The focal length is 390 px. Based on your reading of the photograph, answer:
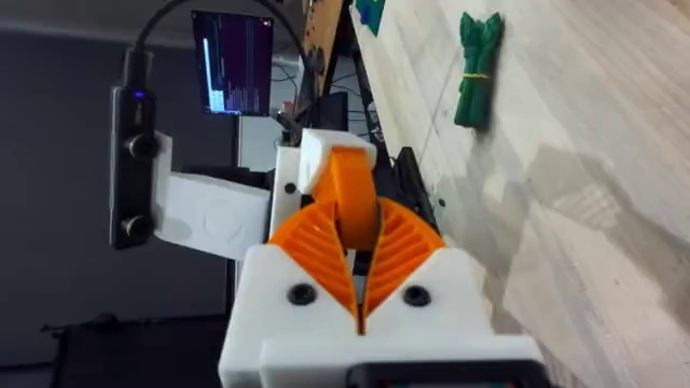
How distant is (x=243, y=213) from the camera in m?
0.286

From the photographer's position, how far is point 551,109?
0.288m

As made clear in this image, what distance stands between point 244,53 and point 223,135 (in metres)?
1.034

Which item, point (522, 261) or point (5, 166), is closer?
point (522, 261)

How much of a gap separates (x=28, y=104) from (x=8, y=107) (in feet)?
0.339

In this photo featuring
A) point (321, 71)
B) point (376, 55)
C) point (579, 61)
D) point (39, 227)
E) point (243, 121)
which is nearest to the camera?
point (579, 61)

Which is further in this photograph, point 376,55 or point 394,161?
point 376,55

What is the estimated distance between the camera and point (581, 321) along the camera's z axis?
258mm

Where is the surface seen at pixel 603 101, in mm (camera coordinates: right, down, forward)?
(158, -54, 246)

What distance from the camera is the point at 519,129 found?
32.1 centimetres

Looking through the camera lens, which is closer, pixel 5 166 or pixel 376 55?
pixel 376 55

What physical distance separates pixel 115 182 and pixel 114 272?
2.121 m

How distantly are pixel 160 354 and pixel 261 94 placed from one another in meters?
1.429

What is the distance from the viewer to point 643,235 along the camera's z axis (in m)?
0.220

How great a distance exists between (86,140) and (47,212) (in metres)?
0.544

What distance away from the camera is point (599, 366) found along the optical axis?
0.801 feet

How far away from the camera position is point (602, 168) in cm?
24.6

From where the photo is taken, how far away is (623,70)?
234mm

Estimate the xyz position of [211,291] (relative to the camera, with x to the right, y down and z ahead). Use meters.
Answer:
(-0.752, 0.563, 2.149)

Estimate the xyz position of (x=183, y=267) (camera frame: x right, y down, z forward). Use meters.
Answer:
(-0.917, 0.439, 2.178)

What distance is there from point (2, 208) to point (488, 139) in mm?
2607

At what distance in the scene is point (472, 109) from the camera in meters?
0.358

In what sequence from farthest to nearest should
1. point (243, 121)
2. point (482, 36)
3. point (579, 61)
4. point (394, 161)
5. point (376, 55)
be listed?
point (243, 121) > point (376, 55) > point (394, 161) > point (482, 36) > point (579, 61)
